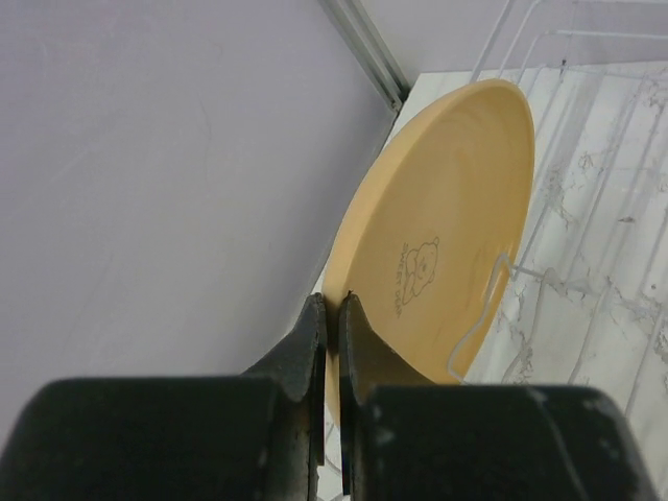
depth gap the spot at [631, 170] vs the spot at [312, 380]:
28.3 centimeters
